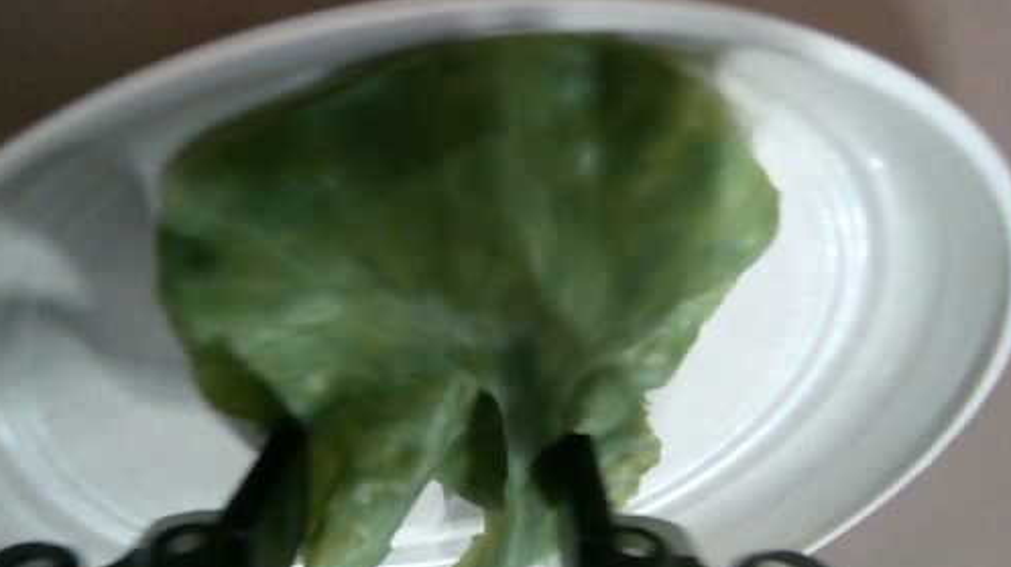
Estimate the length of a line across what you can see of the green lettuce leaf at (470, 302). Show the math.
Actual span ~ 9.1 cm
Edges: (259, 423), (747, 146)
Span in the image = sqrt((747 - 259)**2 + (423 - 146)**2) = 561 px
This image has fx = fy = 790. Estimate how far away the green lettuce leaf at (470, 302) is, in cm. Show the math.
Distance from the camera = focal length * actual span / span in the image = 790 * 9.1 / 561 = 12.8 cm
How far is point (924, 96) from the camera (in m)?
0.13
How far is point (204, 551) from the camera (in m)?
0.11
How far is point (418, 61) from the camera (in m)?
0.10
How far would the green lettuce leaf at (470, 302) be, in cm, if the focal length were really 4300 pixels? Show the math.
Distance from the camera = focal length * actual span / span in the image = 4300 * 9.1 / 561 = 69.8 cm
